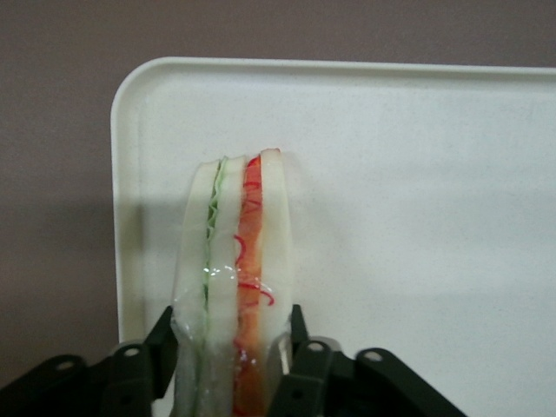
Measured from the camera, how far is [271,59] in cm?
19.1

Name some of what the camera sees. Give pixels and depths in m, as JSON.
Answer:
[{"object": "sandwich", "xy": [234, 287], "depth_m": 0.137}, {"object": "tray", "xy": [417, 192], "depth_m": 0.198}]

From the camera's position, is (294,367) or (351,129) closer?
(294,367)

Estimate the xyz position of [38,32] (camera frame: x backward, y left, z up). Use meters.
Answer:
(-0.190, 0.137, 0.102)

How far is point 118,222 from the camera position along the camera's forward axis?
0.19 metres

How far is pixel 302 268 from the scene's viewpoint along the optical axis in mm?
202

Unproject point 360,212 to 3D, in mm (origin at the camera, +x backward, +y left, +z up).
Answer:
(-199, -48, 0)

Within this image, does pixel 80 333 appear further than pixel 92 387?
Yes

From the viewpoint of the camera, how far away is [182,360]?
12.9cm

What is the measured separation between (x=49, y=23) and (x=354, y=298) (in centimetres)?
23.7

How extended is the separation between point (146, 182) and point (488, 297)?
21.8cm

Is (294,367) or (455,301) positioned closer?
(294,367)

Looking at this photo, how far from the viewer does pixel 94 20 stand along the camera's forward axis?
189 millimetres

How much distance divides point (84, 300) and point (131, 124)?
0.365ft

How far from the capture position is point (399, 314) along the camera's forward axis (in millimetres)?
205

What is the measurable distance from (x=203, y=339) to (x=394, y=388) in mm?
70

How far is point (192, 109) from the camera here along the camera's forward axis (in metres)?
0.19

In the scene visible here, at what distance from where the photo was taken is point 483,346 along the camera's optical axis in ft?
0.68
